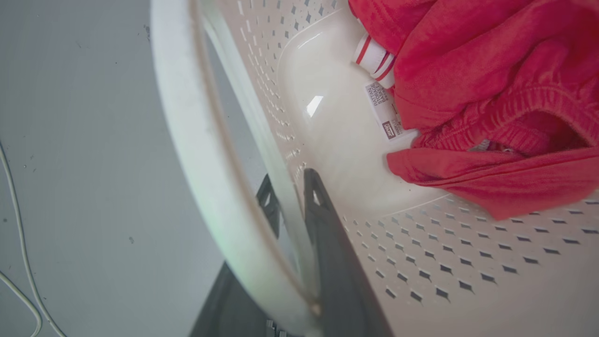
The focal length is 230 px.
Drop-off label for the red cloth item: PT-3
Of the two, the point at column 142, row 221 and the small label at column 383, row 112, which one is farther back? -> point at column 142, row 221
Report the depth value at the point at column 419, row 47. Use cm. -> 18.7
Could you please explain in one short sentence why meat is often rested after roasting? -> Resting helps the meat keep more of its juices when it is cut.
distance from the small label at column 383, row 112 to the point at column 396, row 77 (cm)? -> 4.2
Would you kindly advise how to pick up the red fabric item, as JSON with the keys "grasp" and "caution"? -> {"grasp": "pinch a raised fold of the fabric", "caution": "lift slowly so it does not snag or drag other things along"}
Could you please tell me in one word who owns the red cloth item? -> Unknown
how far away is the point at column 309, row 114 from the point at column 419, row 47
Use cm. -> 12.0
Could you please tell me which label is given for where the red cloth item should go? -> Label PT-3
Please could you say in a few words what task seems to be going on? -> Gripping a laundry basket's rim
